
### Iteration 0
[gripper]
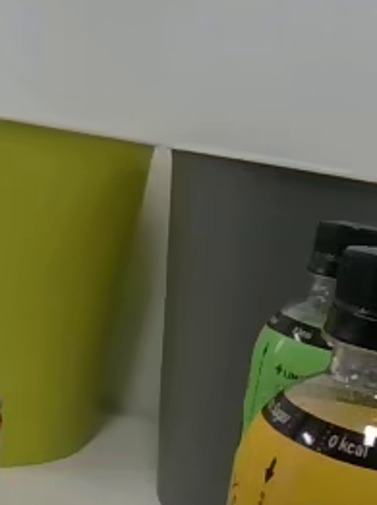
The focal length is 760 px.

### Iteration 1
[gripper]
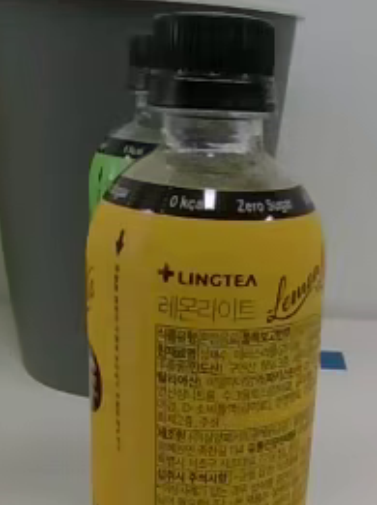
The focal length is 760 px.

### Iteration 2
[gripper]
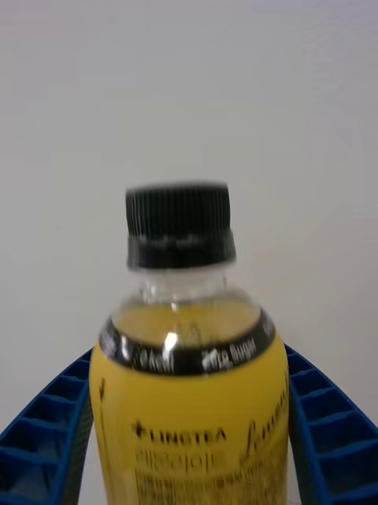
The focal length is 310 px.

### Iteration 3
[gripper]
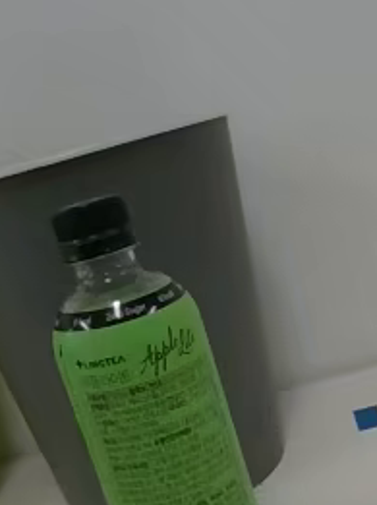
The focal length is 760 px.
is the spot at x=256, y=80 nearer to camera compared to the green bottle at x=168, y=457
Nope
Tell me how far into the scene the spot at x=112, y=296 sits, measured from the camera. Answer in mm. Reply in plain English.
303 mm from the camera.
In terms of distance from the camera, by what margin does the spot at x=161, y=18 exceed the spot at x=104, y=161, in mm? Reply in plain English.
166 mm more distance.
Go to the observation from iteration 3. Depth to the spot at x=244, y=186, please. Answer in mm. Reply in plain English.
Roughly 598 mm from the viewpoint.
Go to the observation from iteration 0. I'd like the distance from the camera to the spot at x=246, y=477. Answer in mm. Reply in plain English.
It's roughly 172 mm from the lens.
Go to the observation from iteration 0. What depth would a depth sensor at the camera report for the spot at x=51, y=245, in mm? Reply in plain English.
The depth is 486 mm.
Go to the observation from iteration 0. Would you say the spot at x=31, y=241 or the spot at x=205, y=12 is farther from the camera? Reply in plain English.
The spot at x=205, y=12 is the more distant one.
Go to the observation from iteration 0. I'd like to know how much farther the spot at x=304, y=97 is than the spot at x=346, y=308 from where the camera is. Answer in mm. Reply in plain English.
It's 405 mm deeper.
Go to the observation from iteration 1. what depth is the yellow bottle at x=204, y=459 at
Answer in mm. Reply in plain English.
185 mm from the camera.
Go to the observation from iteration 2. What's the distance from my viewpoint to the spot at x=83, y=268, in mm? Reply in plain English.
Somewhere near 221 mm.
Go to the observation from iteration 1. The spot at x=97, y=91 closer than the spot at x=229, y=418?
Nope
